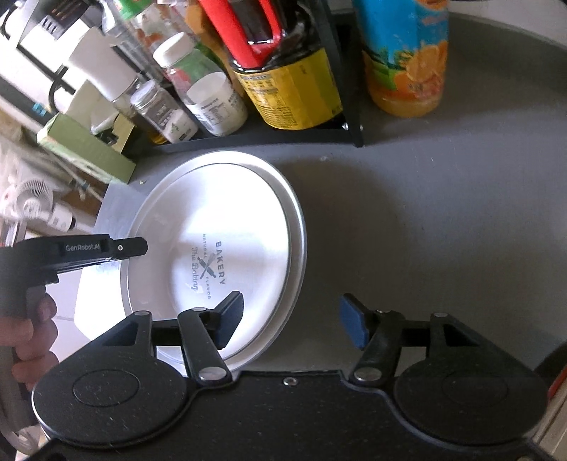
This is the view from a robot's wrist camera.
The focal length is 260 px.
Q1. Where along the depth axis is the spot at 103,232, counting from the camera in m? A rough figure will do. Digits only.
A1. 0.36

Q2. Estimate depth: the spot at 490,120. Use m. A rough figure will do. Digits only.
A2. 0.20

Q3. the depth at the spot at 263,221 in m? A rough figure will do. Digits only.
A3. 0.22

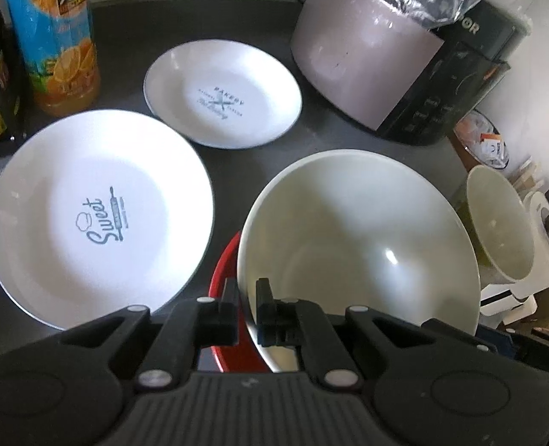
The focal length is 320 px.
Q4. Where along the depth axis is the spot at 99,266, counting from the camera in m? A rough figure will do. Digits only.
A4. 0.24

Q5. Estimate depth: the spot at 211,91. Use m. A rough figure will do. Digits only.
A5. 0.35

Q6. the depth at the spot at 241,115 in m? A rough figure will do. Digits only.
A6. 0.35

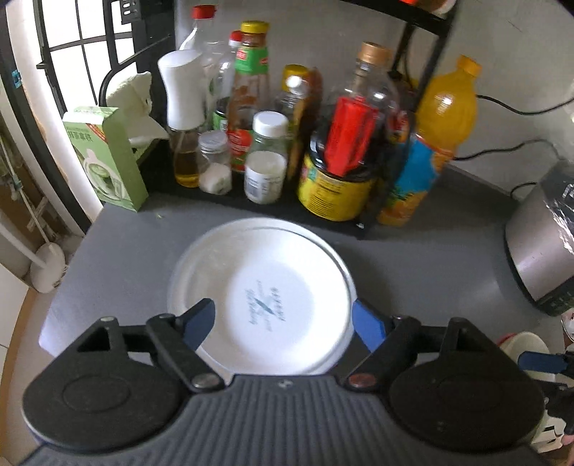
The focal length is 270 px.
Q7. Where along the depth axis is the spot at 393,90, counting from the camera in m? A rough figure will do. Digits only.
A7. 0.25

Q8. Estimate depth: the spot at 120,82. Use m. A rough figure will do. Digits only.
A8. 0.33

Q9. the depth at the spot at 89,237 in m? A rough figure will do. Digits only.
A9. 0.34

